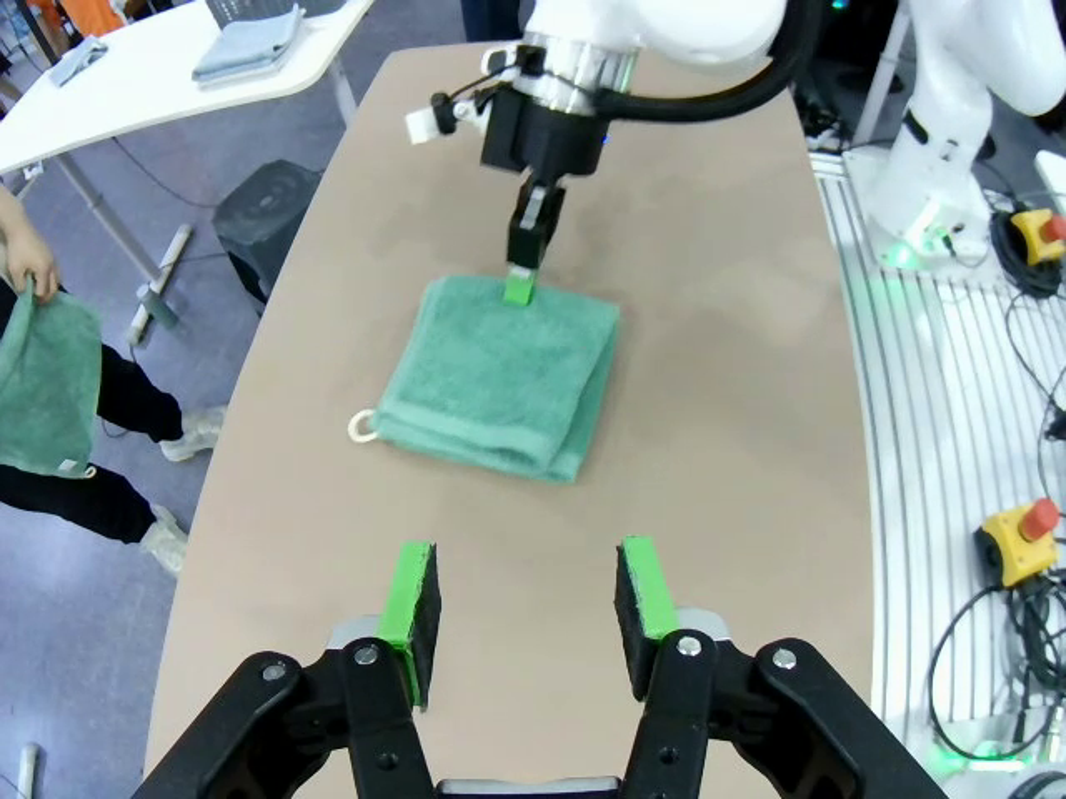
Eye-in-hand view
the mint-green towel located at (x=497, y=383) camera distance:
49.9 cm.
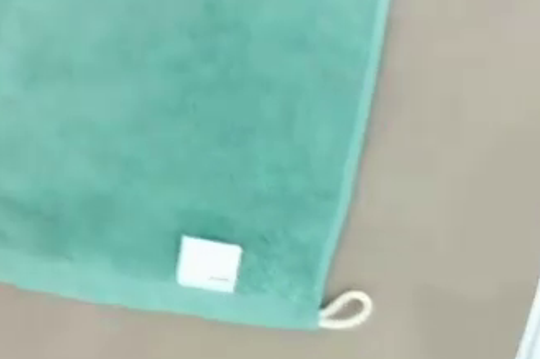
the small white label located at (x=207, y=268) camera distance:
33.2 cm.
